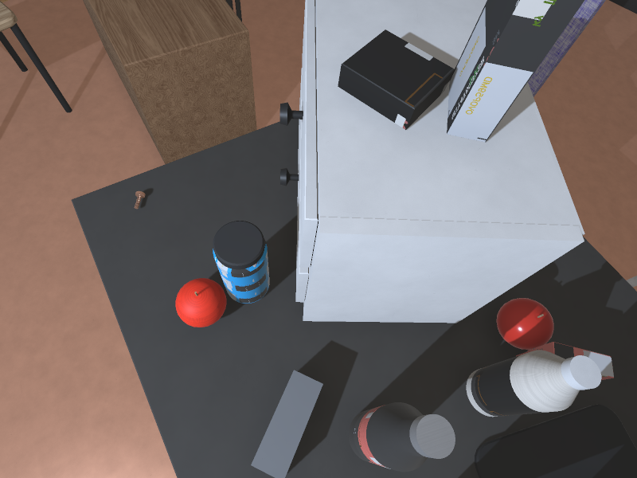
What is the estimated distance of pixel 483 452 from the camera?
48.4 cm

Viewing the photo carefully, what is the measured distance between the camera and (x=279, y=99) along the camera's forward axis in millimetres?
1955

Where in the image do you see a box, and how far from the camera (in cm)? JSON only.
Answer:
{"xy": [394, 78], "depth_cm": 36.4}

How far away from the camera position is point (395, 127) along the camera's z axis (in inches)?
14.70

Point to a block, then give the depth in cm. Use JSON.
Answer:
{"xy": [287, 425], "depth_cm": 44.3}

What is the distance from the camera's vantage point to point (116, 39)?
126.8 cm

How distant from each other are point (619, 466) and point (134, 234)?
745 mm

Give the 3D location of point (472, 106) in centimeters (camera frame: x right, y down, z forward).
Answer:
(13.8, -11.9, 34.0)

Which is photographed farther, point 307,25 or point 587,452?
point 587,452

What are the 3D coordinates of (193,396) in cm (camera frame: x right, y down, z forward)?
(-16.2, 20.4, 49.4)

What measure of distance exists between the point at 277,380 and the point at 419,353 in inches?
8.03

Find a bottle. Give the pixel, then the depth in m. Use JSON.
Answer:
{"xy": [531, 384], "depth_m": 0.397}

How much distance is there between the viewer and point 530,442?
0.494 meters

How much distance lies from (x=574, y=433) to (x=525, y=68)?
0.475 metres

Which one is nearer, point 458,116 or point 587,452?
point 458,116

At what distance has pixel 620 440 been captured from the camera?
0.504 metres

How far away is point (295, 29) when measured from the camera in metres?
2.225

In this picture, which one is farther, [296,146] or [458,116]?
[296,146]

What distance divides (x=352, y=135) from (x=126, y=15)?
4.512 ft

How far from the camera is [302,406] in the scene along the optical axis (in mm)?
454
